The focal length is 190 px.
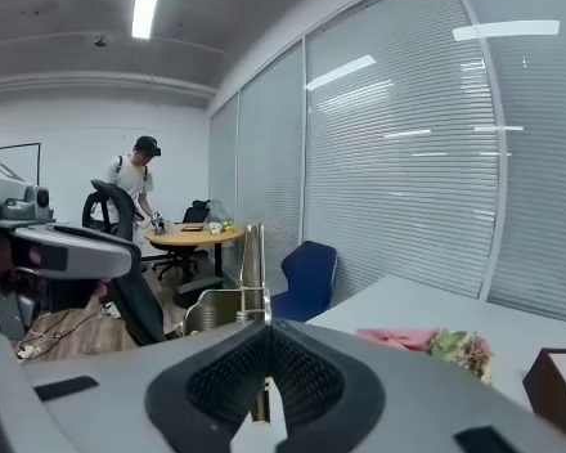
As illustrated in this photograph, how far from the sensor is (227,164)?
2371 millimetres

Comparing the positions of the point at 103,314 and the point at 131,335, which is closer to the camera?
the point at 131,335

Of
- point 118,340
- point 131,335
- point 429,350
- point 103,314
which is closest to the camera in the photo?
point 429,350

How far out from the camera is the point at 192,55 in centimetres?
226.3

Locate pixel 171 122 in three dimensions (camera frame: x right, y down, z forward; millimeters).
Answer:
(-1730, -1638, 2581)

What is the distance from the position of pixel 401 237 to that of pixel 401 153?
39.5 cm

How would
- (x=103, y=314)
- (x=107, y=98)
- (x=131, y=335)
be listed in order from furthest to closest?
(x=107, y=98)
(x=103, y=314)
(x=131, y=335)

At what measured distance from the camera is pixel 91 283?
0.139 m

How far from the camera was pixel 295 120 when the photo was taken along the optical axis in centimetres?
135.8

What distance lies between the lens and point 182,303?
70.86 inches

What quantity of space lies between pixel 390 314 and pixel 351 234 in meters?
0.574

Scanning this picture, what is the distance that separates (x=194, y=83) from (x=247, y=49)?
1.012 m

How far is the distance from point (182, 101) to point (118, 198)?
128.91 inches

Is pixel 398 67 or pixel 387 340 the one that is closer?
pixel 387 340

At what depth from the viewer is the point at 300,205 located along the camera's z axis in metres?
1.379

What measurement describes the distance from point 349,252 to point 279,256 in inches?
27.21

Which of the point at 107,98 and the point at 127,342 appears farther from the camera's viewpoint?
the point at 107,98

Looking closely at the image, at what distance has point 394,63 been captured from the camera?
754mm

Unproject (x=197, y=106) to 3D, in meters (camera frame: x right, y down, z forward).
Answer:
(-1.402, -2.013, 2.772)

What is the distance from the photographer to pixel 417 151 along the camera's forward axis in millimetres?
764

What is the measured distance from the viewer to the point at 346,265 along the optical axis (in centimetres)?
111.9

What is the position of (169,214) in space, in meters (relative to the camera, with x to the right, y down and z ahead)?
(-1.767, -0.192, 2.751)

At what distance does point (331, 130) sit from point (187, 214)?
2.502 meters
